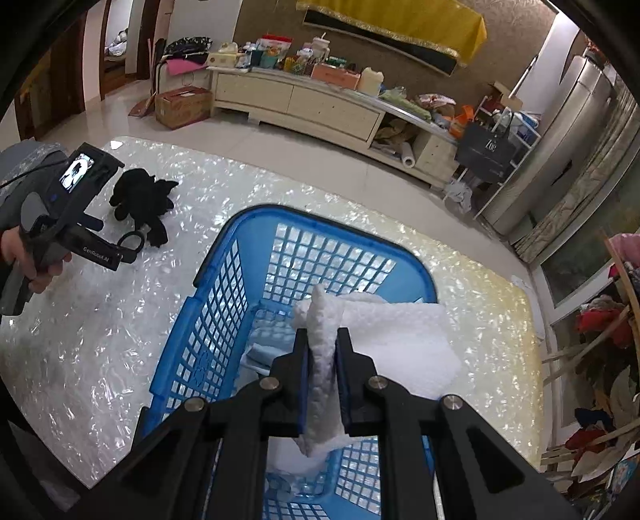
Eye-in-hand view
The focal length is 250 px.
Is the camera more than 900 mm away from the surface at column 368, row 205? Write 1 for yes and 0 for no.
1
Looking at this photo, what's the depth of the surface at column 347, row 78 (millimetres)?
1026 mm
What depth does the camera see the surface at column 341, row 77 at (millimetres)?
1027 mm
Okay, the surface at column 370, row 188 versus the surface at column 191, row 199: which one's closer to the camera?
the surface at column 191, row 199
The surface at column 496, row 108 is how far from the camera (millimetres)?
958 mm
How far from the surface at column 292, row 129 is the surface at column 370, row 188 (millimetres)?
633 mm
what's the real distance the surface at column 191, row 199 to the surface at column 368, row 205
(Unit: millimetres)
973 mm
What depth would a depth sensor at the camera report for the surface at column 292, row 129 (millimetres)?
1336 mm
